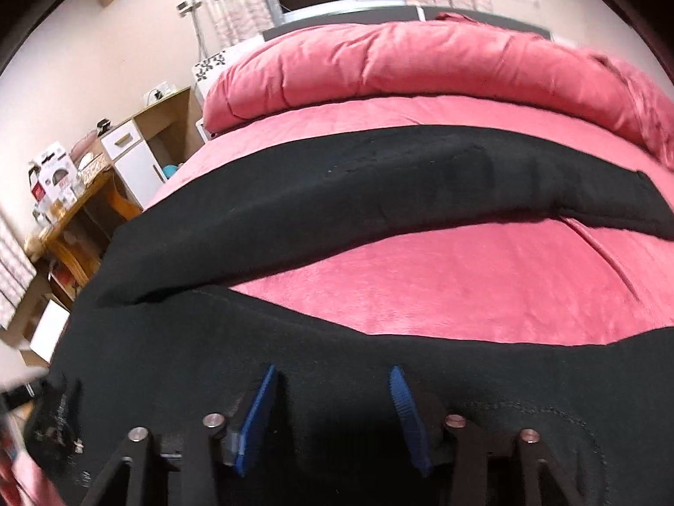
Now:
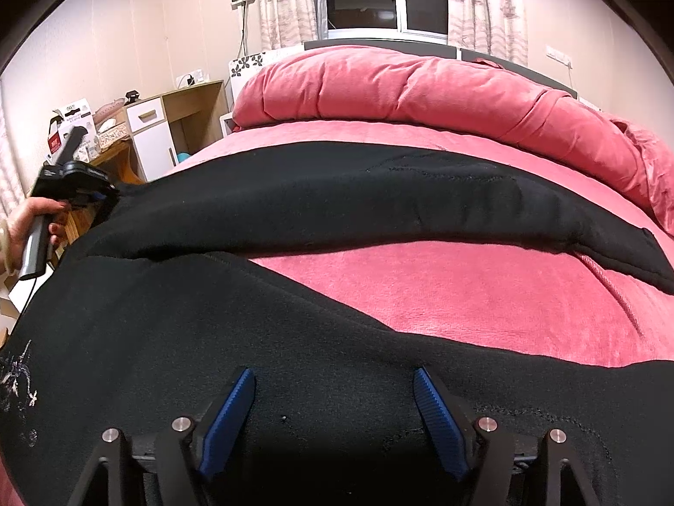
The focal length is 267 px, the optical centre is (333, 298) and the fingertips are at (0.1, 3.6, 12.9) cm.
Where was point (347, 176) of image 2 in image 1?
[307, 188]
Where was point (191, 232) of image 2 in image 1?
[179, 271]
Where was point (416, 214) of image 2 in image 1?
[380, 213]
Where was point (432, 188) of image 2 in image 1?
[392, 183]
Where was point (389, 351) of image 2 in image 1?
[364, 355]
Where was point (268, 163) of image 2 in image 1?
[238, 180]
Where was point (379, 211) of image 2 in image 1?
[343, 218]
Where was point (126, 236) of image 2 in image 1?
[125, 286]
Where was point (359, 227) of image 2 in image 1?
[327, 237]
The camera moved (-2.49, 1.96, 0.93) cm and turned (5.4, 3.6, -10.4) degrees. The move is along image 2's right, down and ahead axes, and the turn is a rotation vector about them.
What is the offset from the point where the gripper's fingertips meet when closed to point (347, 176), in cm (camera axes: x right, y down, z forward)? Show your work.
Same point in image 1: (307, 188)
Lens distortion: small
With the camera's turn undone = (307, 188) rotated by (-5.4, -3.6, 10.4) degrees = (309, 212)
Parallax in x = 309 - 347 = -38 px
Pixels from centre = 309 - 333 = -24 px
Depth = (focal length * move right - pixels from centre * move ahead) / parallax = (267 * (-2.49) - (-24) * 0.93) / (-38) = (-664.83 - (-22.32)) / (-38) = -642.51 / (-38) = 16.9 cm
Right of the camera: about 1.0 cm
Down from the camera: about -8.4 cm
Offset = (right, down, depth) - fingertips = (1.0, -8.4, 16.9) - (0.1, 3.6, 12.9) = (0.9, -12.0, 4.0) cm
Between the fingers? no
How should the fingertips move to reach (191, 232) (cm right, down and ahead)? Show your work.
Same point in image 1: (179, 271)
Lens distortion: significant, but it mostly cancels in the depth
With the camera's turn undone = (179, 271) rotated by (-5.4, -3.6, 10.4) degrees = (163, 266)
Parallax in y = 266 - 232 = 34 px
Pixels from centre = 266 - 298 = -32 px
Depth = (focal length * move down - pixels from centre * move ahead) / parallax = (267 * 1.96 - (-32) * 0.93) / 34 = (523.32 - (-29.76)) / 34 = 553.08 / 34 = 16.3 cm
Right of the camera: about -9.9 cm
Down from the camera: about -4.6 cm
Offset = (right, down, depth) - fingertips = (-9.9, -4.6, 16.3) - (0.1, 3.6, 12.9) = (-10.0, -8.2, 3.4) cm
Between the fingers? no
